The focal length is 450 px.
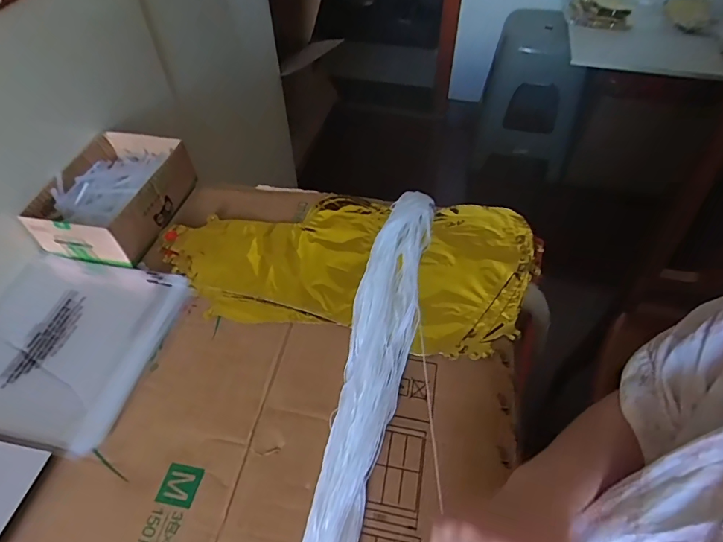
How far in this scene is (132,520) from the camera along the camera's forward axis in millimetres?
389

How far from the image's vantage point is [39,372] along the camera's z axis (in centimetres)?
47.6

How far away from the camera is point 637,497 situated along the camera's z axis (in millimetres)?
284

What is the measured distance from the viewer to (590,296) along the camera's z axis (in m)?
1.658

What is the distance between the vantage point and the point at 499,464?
0.419 m

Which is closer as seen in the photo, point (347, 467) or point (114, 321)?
point (347, 467)

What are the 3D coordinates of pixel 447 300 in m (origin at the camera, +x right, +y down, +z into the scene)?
(0.102, 0.035, 0.537)

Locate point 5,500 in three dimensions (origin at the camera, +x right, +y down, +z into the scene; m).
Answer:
(-0.311, 0.201, 0.396)

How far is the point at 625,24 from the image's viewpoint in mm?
2175

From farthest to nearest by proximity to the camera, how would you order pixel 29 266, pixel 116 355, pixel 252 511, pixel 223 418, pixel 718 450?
pixel 29 266, pixel 116 355, pixel 223 418, pixel 252 511, pixel 718 450

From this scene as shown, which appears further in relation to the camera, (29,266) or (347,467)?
(29,266)

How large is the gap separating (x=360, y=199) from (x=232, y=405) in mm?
333

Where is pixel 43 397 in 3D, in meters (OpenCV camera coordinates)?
(-0.320, 0.128, 0.456)

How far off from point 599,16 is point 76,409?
2.433m

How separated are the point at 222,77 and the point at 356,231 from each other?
86.6cm

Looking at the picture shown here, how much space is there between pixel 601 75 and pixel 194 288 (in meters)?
1.750

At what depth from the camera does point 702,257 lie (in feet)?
3.565

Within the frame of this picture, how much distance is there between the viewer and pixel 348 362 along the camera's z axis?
0.473 m

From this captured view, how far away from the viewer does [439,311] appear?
1.710ft

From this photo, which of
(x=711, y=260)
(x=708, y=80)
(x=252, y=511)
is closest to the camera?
(x=252, y=511)

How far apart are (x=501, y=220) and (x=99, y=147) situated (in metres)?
0.578

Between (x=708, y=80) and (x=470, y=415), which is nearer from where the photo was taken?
(x=470, y=415)

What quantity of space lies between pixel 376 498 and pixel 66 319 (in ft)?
1.315
